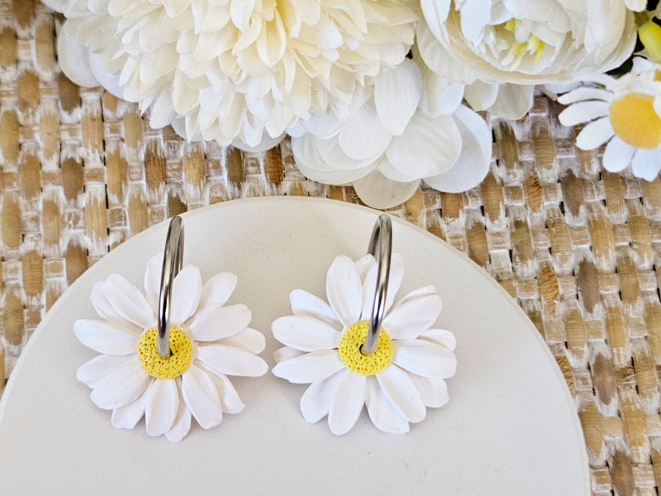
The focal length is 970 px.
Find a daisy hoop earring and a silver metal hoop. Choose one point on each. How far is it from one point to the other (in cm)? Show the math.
Daisy hoop earring: at (169, 345), depth ≈ 19.5 cm
Silver metal hoop: at (169, 280), depth ≈ 18.7 cm
Offset across the image ≈ 1.3 cm
Depth offset = 19.5 − 18.7 = 0.8 cm
Total distance = √(offset across the image² + depth offset²) = √(1.3² + 0.8²) = 1.5 cm
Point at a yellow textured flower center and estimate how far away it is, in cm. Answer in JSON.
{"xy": [169, 362], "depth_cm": 19.7}
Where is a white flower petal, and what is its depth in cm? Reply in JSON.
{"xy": [468, 156], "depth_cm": 22.1}
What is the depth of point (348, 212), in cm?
21.9
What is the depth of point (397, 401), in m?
0.200
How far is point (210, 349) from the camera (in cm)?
19.8
